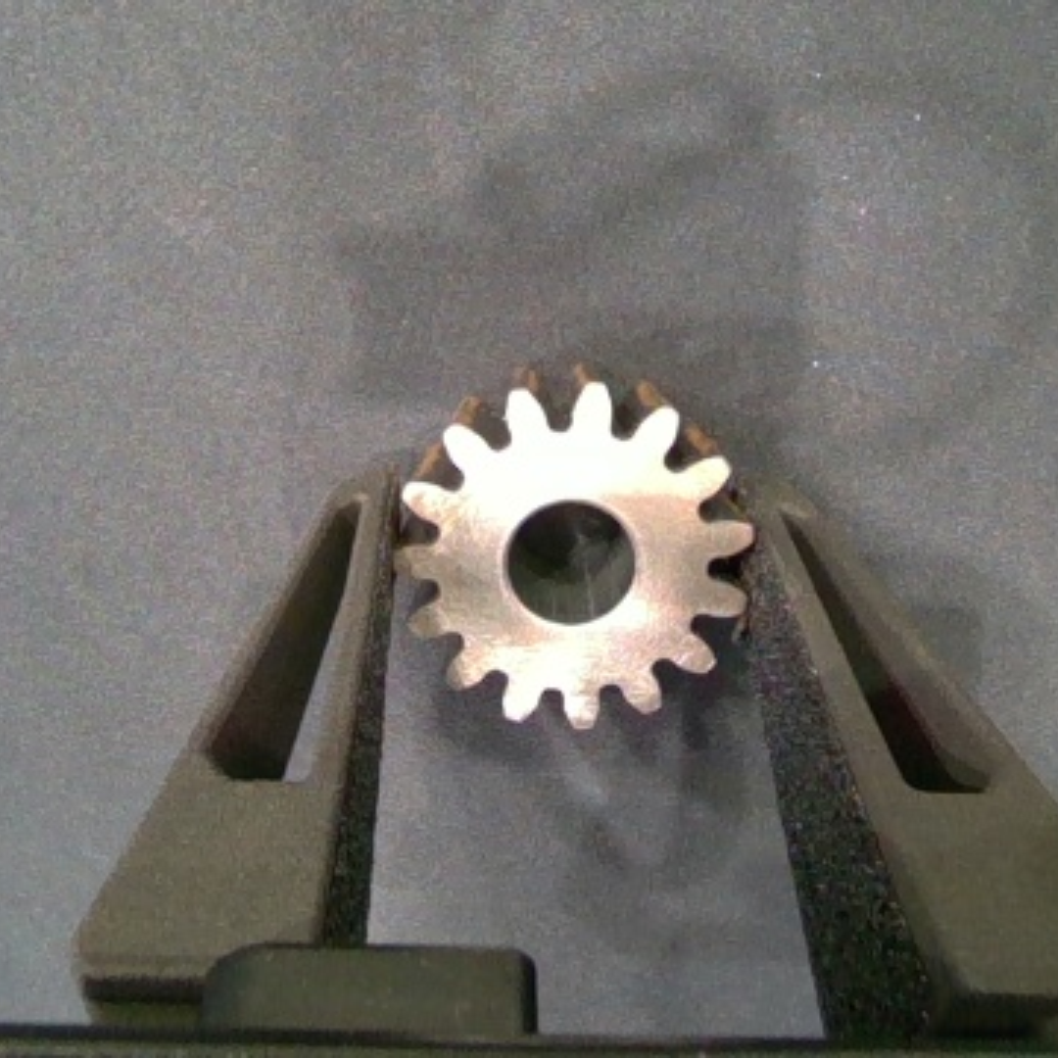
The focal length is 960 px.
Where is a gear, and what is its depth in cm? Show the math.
Position in the image: (577, 545)
Edge pixels: (561, 693), (590, 377)
Apparent size = √((590 − 561)² + (693 − 377)²) = 317 px
True size ≈ 3.9 cm
Depth = focal length × true size / apparent size = 960 × 3.9 / 317 = 11.8 cm
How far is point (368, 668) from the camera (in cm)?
9.3
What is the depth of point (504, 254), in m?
0.126
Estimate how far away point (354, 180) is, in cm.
12.5
